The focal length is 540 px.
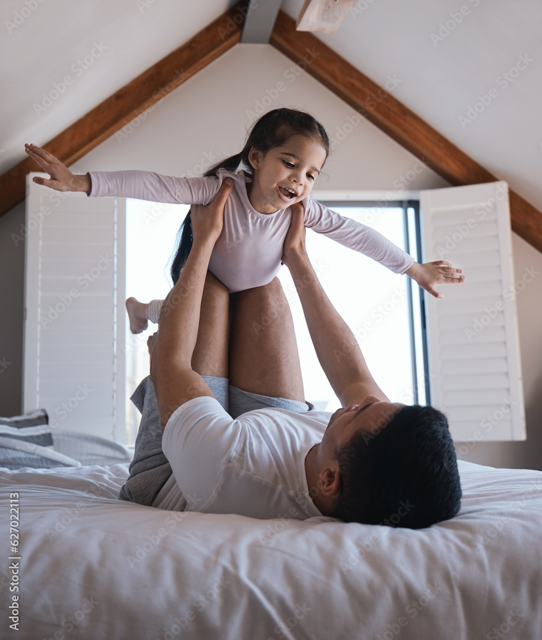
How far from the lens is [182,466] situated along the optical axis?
872mm

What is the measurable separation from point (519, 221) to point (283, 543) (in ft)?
10.8

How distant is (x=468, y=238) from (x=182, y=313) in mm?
2553

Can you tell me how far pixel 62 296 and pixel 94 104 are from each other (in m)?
1.12

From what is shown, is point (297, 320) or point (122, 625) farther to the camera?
point (297, 320)

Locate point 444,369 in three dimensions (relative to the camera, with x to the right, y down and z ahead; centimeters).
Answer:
(105, 30, 324)

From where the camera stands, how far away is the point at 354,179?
3.56 meters

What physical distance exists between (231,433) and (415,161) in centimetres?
320

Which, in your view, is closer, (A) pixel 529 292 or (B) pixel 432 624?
(B) pixel 432 624

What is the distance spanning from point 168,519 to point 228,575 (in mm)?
178

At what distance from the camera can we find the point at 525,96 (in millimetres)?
2707

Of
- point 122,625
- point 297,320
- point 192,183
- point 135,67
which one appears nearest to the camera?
point 122,625

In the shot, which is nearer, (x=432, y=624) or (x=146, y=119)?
(x=432, y=624)

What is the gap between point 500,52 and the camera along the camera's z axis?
260 centimetres

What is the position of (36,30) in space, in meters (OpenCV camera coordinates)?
(-0.91, -1.12, 2.07)

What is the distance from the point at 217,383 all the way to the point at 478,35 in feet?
7.48

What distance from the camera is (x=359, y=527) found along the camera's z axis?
2.37ft

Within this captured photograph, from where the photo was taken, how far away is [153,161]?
3.40 m

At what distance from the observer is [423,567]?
2.09 ft

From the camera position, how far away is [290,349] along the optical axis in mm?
1438

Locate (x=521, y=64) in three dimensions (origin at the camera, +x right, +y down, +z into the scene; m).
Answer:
(1.19, -1.22, 2.56)

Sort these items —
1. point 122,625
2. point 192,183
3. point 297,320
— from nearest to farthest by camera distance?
point 122,625 → point 192,183 → point 297,320

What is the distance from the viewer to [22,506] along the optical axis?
905 millimetres
